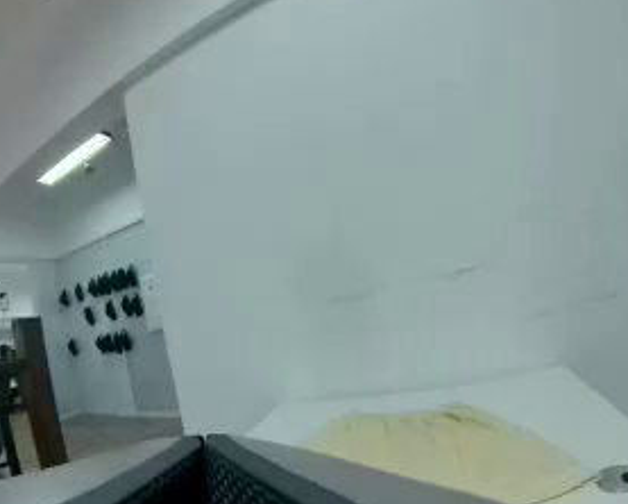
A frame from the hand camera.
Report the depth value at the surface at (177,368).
~114.7 centimetres

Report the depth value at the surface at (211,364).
~110.7 centimetres

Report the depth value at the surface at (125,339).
~349.1 centimetres

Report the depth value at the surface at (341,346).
~99.0 centimetres

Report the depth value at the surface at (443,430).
~59.9 centimetres

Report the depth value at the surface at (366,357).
~97.0 centimetres

